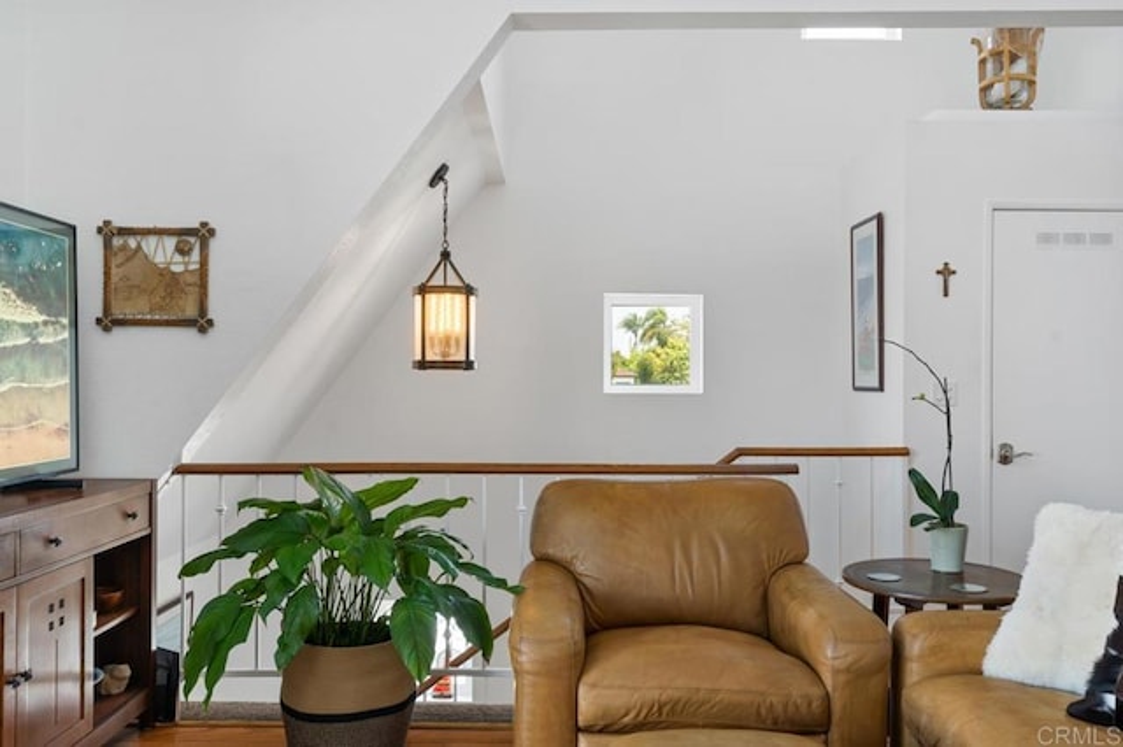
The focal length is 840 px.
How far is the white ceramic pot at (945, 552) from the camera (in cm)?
306.2
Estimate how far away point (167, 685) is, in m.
2.93
